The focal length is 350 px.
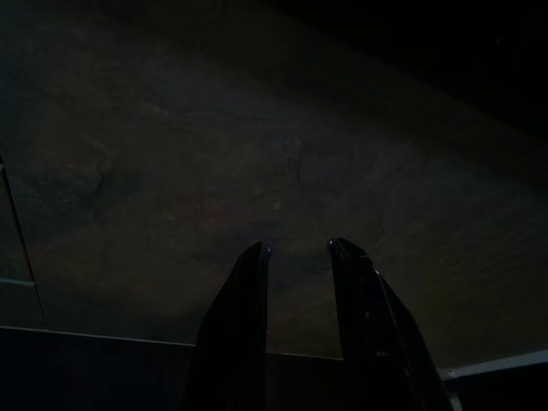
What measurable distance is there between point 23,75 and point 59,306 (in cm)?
27.6

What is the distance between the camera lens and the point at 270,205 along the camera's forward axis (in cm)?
25.0

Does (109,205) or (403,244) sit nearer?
(109,205)

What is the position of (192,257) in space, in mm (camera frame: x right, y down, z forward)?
(-72, 44, 296)

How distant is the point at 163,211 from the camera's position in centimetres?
25.1

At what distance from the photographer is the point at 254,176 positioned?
230 mm

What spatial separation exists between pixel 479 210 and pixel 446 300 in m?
0.16

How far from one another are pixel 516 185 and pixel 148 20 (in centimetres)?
26.0

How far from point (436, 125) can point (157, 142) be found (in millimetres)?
165

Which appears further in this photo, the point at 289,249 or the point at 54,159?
the point at 289,249

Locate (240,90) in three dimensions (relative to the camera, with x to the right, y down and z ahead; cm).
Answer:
(-1.9, -6.0, 18.3)

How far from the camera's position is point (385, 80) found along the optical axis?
183 mm

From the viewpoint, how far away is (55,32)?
0.513 feet

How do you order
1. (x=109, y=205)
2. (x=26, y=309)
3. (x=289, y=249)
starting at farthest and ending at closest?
(x=26, y=309) > (x=289, y=249) > (x=109, y=205)

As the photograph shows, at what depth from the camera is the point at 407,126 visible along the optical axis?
0.677 feet

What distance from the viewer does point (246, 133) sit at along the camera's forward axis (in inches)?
8.00

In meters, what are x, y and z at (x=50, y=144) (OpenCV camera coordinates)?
(-0.131, -0.036, 0.203)

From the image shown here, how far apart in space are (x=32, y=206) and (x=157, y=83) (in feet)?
0.47

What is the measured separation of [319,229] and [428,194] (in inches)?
3.31

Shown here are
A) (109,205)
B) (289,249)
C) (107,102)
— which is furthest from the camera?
(289,249)

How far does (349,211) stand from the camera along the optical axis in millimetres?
263

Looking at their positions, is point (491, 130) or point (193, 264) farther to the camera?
point (193, 264)

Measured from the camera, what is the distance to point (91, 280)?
321 mm
